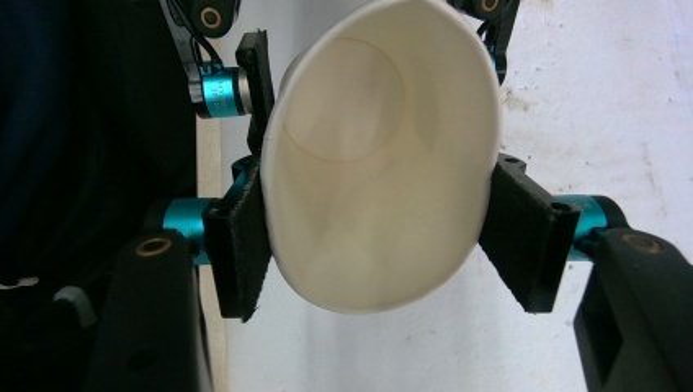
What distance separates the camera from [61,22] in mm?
251

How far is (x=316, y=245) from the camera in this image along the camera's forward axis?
110 millimetres

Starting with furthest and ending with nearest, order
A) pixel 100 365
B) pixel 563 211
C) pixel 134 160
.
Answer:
1. pixel 134 160
2. pixel 563 211
3. pixel 100 365

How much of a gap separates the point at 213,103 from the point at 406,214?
0.242ft

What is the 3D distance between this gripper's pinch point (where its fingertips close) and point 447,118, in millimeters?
39

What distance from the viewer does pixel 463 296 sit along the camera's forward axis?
0.20 m

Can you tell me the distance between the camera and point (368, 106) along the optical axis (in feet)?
0.46

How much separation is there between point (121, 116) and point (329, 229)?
0.831 feet

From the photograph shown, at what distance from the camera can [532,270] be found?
83 mm

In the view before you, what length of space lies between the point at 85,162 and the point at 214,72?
0.22 meters

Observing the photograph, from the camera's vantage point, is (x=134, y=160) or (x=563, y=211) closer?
(x=563, y=211)

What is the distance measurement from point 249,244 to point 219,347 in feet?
0.43

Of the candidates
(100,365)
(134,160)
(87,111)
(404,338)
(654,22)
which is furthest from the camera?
(134,160)

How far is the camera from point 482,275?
20.2 centimetres

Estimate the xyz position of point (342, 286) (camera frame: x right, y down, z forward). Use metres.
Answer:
(-0.001, 0.027, 0.105)

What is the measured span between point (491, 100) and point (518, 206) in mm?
30

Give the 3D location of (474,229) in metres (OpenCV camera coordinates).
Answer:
(0.038, 0.010, 0.106)

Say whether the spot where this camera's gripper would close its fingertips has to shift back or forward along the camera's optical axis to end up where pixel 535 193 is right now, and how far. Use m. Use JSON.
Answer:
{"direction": "back", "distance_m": 0.029}

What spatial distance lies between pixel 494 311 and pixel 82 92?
32.4 centimetres

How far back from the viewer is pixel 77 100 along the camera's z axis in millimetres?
261

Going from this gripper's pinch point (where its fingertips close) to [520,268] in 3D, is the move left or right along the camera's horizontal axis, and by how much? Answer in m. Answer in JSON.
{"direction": "right", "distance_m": 0.035}

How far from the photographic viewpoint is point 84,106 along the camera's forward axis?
0.27 metres

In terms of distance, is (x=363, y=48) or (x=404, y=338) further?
(x=404, y=338)

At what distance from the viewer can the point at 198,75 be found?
0.11 m

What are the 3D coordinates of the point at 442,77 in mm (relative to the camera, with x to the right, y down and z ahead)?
(28, -35, 104)

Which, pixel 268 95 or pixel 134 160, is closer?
pixel 268 95

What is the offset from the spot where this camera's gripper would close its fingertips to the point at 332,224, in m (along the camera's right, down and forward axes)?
(-0.014, 0.004, 0.011)
